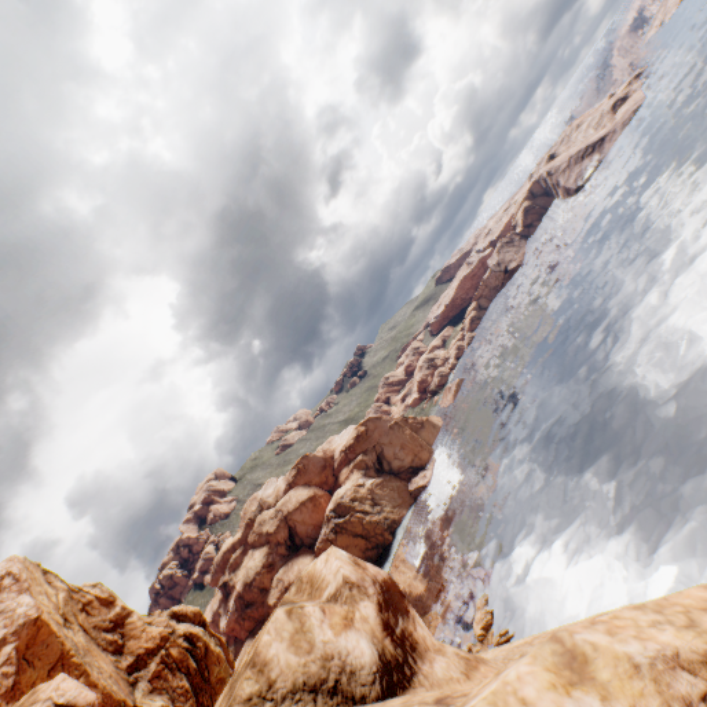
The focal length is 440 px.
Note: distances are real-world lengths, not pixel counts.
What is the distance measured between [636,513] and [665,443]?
24.2ft

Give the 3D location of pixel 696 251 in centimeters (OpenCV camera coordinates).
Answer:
(4349, -1323, 5815)

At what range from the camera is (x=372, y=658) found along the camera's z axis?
3.59 meters

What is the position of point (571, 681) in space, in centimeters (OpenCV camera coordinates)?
(90, 136, 195)

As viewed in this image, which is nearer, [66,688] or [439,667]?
[439,667]

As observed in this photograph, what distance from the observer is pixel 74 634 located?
117 feet

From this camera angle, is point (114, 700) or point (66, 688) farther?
point (114, 700)

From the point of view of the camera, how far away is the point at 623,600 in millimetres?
38566

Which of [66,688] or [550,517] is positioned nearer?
[66,688]

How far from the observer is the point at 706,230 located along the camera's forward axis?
58841 mm

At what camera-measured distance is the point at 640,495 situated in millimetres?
43388

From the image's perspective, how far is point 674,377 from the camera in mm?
48362

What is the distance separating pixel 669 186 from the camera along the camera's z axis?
77.1 m

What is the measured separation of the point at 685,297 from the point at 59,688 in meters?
65.7

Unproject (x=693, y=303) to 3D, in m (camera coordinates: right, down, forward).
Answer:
(38.78, -5.91, 52.54)

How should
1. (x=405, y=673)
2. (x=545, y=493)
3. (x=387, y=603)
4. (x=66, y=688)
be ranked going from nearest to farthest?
1. (x=405, y=673)
2. (x=387, y=603)
3. (x=66, y=688)
4. (x=545, y=493)

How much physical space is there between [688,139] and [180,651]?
4281 inches

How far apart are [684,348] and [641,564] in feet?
78.9

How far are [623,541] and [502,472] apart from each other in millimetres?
30571

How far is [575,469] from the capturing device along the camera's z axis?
181 feet

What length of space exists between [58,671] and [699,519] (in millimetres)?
49559

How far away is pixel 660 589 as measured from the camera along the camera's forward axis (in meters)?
36.1

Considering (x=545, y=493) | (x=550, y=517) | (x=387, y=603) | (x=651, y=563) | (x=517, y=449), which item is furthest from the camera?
(x=517, y=449)
